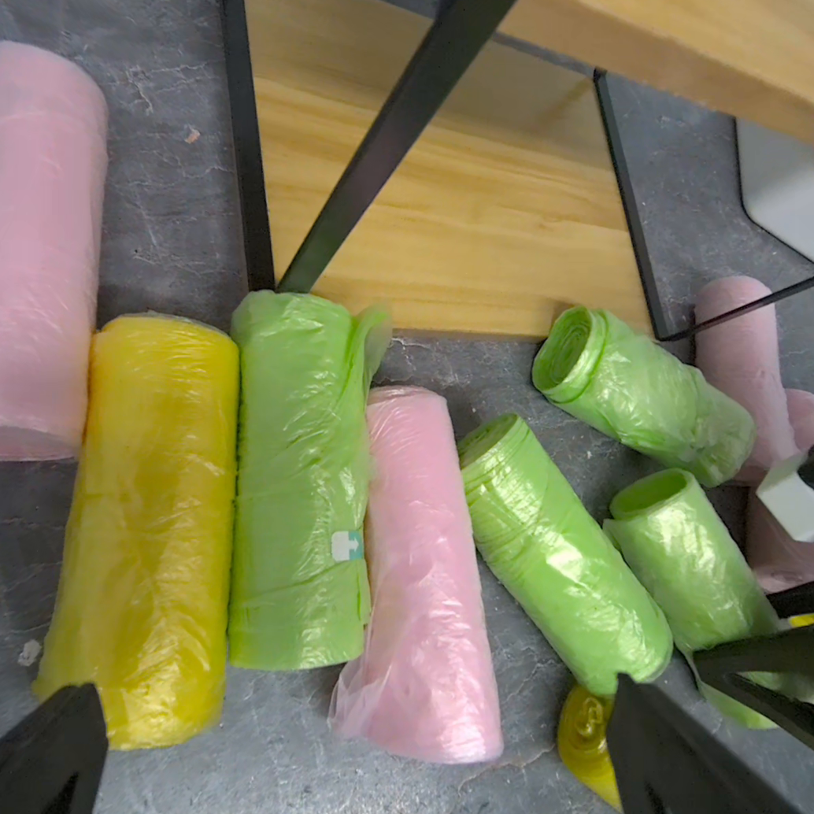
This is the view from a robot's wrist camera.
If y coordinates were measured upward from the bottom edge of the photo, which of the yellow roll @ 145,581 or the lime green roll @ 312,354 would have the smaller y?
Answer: the yellow roll
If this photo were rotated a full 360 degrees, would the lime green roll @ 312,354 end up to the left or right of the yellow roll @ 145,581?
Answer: right
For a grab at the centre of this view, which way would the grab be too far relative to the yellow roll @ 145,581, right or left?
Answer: right
